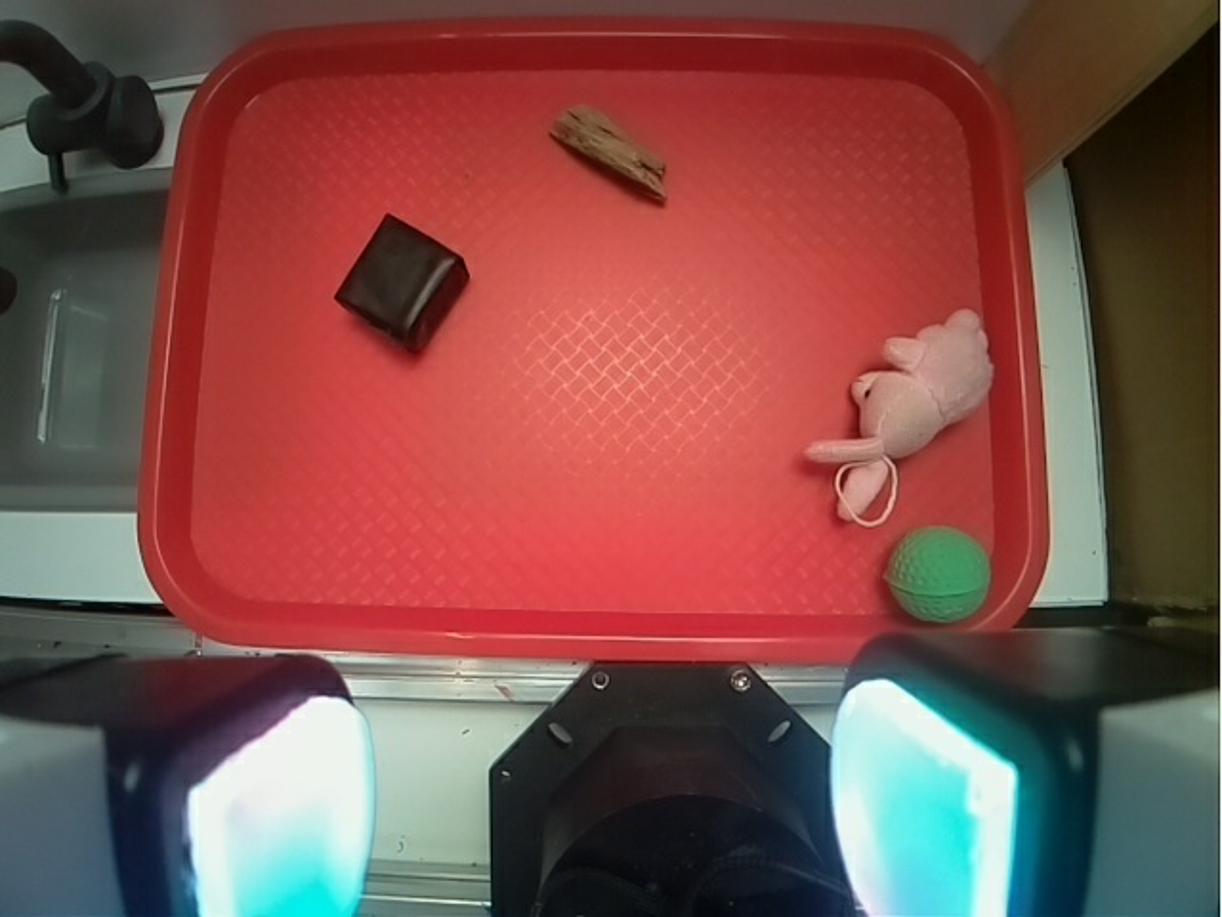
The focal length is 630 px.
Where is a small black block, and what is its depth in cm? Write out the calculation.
Position in the image: (405, 283)
Opposite edges: (359, 254), (447, 312)
Span in pixels = sqrt((447 - 359)**2 + (312 - 254)**2) = 105 px
Real span ~ 4.6 cm
Distance from the camera = focal length * real span / span in pixels = 630 * 4.6 / 105 = 27.6 cm
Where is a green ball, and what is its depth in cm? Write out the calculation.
Position in the image: (938, 575)
Opposite edges: (888, 566), (990, 583)
Span in pixels = sqrt((990 - 888)**2 + (583 - 566)**2) = 103 px
Real span ~ 4.2 cm
Distance from the camera = focal length * real span / span in pixels = 630 * 4.2 / 103 = 25.7 cm
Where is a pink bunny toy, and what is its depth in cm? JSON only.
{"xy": [919, 398], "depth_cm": 26.8}
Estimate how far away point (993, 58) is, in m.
0.295
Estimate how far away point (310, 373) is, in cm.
29.3
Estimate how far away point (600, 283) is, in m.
0.297
